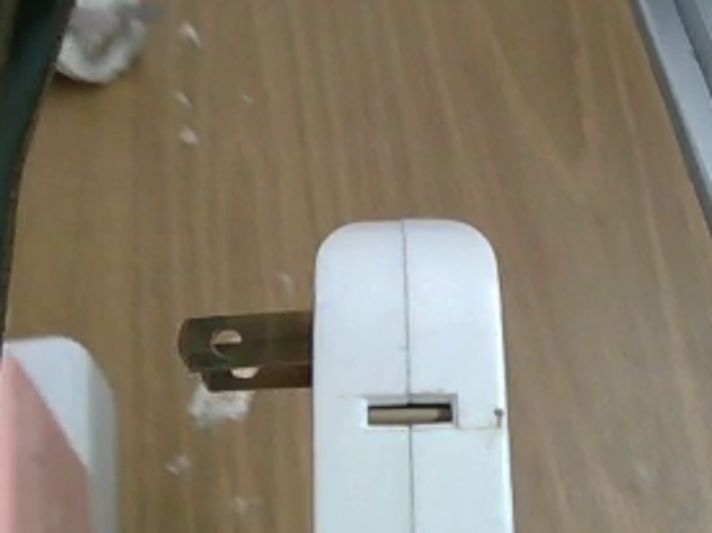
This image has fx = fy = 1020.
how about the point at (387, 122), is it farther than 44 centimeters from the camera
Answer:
no
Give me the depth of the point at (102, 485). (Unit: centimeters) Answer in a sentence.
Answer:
The point at (102, 485) appears at a camera distance of 23.0 centimeters.
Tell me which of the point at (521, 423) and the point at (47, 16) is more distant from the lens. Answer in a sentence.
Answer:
Between the point at (521, 423) and the point at (47, 16), the object deeper in the scene is the point at (521, 423).
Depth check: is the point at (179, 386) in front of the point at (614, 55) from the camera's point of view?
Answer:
yes
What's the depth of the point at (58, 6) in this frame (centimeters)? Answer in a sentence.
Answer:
In camera coordinates, the point at (58, 6) has a depth of 14.3 centimeters.
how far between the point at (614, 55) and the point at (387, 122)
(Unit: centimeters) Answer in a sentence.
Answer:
The actual distance between the point at (614, 55) and the point at (387, 122) is close to 7.5 centimeters.
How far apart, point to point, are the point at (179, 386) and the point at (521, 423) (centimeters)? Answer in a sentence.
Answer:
The distance from the point at (179, 386) to the point at (521, 423) is 8.5 centimeters.
